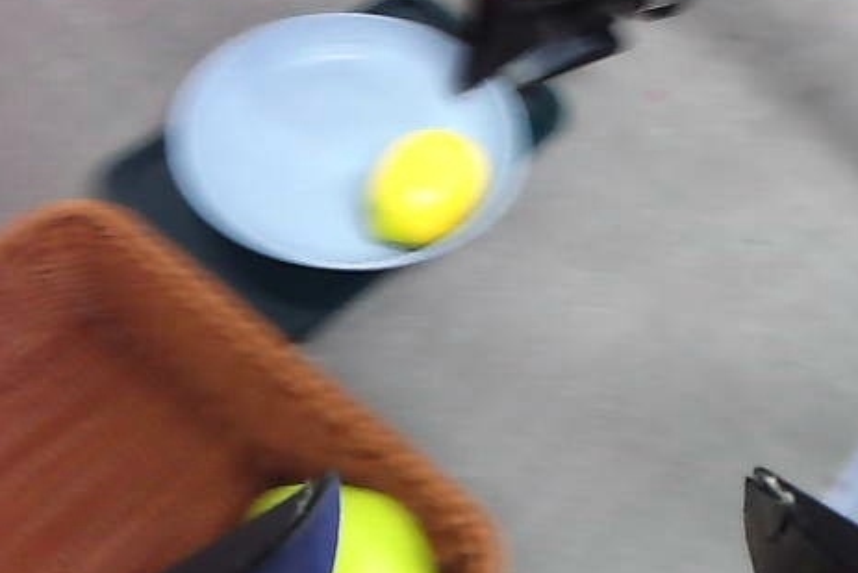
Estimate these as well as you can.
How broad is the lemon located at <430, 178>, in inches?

Approx. 3.0 inches.

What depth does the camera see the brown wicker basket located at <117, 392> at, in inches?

Approx. 17.2 inches.

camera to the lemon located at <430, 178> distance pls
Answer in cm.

Approx. 46.7 centimeters.

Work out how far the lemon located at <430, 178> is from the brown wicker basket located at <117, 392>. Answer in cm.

Approx. 19.8 centimeters.

